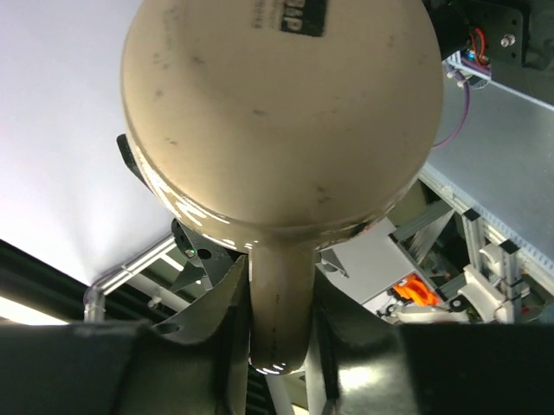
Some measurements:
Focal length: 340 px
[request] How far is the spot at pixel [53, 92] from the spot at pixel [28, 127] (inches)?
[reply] 3.5 inches
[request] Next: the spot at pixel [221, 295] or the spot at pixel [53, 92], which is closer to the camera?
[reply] the spot at pixel [221, 295]
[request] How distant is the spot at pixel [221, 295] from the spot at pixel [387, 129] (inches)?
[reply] 2.5 inches
